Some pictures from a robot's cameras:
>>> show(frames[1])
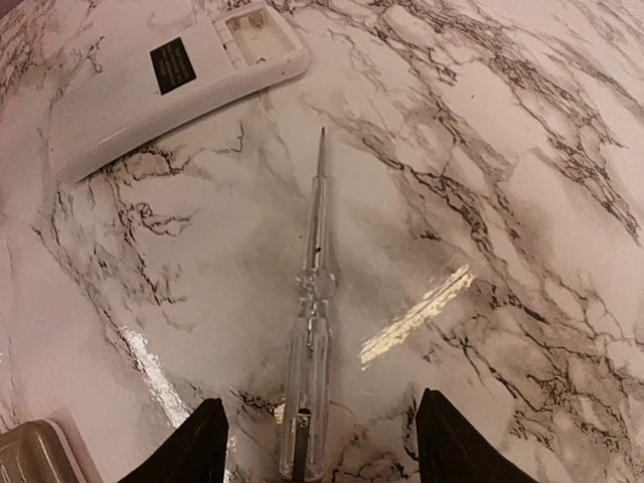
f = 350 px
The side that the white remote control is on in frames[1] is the left.
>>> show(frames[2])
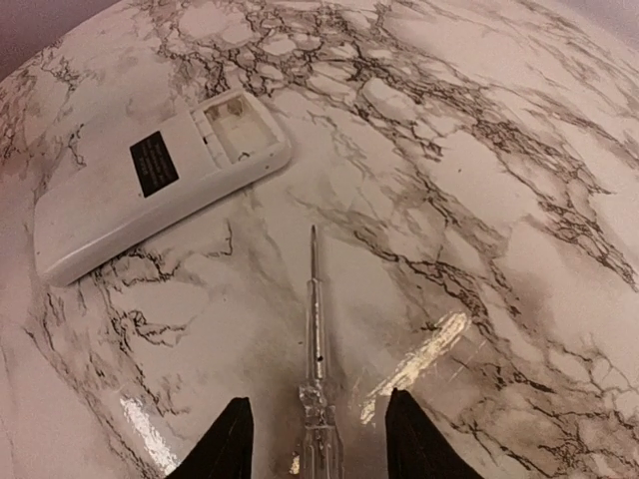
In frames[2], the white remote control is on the left.
